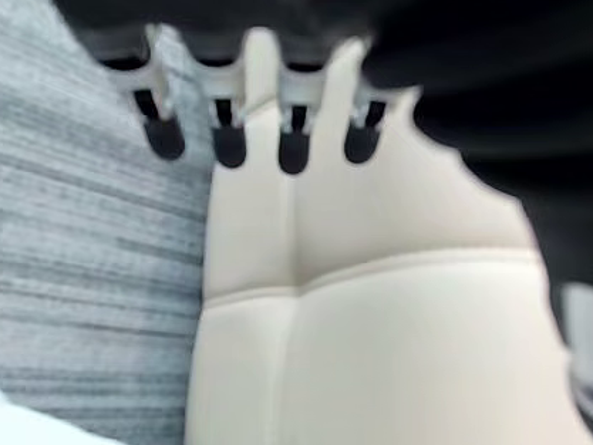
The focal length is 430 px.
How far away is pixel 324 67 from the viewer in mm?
135

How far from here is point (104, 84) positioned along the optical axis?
479mm

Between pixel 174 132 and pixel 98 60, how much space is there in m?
0.049

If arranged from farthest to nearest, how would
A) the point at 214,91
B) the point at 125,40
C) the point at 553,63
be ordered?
the point at 214,91, the point at 125,40, the point at 553,63

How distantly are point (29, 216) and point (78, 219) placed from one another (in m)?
0.043

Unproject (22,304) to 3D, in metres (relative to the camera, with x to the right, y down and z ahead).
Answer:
(-0.247, 0.074, 0.372)

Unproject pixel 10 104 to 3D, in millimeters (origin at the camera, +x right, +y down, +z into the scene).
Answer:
(-275, -112, 411)

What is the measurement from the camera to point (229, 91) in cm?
13.4

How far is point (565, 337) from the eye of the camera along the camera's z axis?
0.114 meters

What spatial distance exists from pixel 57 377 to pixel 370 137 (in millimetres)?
361

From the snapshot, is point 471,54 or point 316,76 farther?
point 316,76

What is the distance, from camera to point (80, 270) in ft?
1.346

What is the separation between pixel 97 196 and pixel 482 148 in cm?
44.4

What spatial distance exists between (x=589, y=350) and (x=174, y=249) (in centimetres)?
43.0

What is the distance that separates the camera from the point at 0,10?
0.427 metres

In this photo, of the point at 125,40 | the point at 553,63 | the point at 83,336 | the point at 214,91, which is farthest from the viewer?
the point at 83,336

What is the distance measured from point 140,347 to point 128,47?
0.397m

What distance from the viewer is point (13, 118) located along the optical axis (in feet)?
1.343

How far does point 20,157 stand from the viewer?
1.325 feet

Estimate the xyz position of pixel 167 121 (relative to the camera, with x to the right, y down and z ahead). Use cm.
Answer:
(-4.2, -3.3, 14.0)

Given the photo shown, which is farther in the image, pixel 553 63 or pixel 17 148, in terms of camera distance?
pixel 17 148

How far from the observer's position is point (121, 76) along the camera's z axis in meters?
0.110
